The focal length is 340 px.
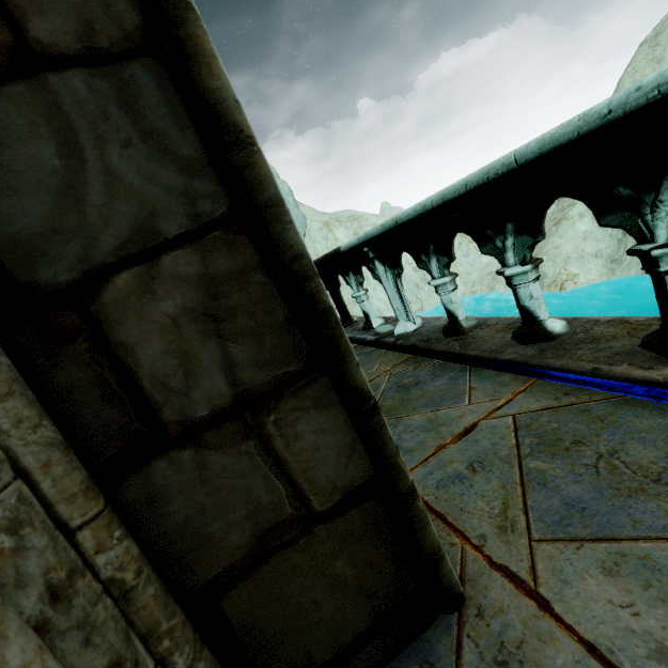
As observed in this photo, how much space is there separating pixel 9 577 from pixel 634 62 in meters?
29.5

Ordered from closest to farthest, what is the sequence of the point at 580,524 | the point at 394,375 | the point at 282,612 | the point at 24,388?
the point at 24,388 < the point at 282,612 < the point at 580,524 < the point at 394,375

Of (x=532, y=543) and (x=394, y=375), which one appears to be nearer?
(x=532, y=543)

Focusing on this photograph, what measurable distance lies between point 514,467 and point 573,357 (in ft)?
2.96

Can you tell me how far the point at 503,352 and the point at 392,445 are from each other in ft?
6.18

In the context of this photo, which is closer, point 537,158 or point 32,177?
point 32,177

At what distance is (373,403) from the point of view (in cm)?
106

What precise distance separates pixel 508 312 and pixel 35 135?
25.4 m

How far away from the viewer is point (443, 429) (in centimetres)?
224

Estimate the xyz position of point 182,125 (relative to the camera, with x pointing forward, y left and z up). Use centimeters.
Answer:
(86, 38, 52)

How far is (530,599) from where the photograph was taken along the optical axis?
1.14m

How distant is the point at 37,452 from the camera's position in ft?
2.05

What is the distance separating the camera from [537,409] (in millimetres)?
2022

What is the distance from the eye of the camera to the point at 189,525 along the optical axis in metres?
0.91

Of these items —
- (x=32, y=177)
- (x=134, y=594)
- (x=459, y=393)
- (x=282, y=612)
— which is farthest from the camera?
(x=459, y=393)

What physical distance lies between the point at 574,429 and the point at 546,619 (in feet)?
3.21

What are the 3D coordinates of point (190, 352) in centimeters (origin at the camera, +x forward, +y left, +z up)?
(89, 37, -5)

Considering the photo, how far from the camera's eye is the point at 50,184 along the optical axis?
774mm

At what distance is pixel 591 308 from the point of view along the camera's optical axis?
17587 mm

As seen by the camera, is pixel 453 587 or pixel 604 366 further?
pixel 604 366

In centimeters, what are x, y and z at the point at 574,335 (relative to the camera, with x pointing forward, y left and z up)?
(239, -167, -1)

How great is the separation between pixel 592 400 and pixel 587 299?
65.5 ft

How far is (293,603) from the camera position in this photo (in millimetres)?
1020
